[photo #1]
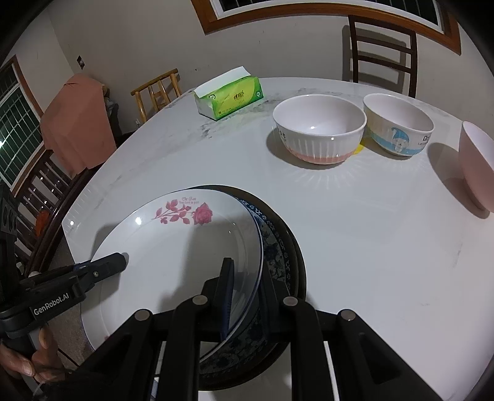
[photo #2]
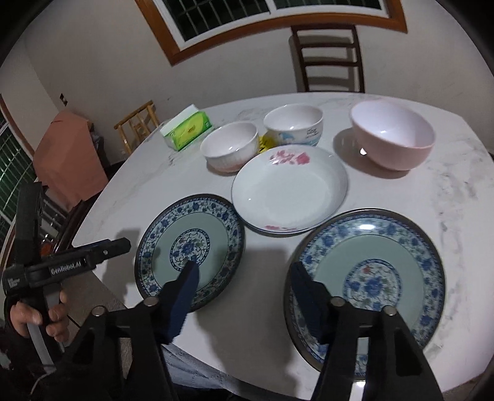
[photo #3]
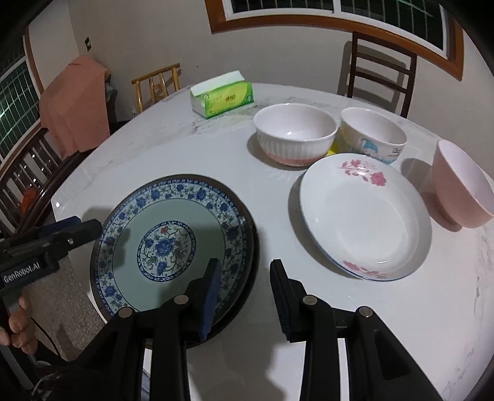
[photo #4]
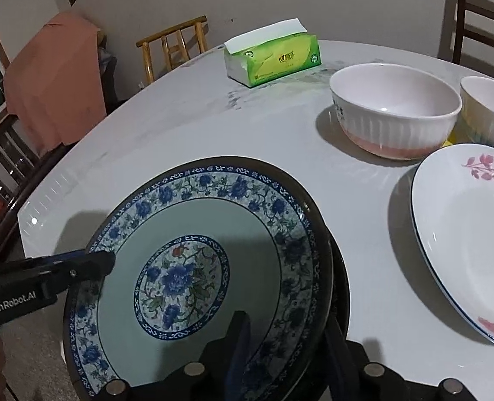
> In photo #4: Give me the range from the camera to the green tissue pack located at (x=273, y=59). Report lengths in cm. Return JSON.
{"answer_cm": 36}
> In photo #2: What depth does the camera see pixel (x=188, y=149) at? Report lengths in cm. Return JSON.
{"answer_cm": 49}
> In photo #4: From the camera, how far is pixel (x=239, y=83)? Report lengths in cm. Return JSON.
{"answer_cm": 42}
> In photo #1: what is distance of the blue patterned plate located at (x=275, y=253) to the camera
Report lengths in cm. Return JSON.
{"answer_cm": 15}
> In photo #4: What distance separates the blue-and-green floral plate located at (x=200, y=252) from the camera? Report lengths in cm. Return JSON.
{"answer_cm": 17}
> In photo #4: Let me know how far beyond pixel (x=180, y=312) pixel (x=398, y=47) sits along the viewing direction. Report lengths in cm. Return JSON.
{"answer_cm": 67}
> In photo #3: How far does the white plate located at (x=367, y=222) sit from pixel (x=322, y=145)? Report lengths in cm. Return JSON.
{"answer_cm": 11}
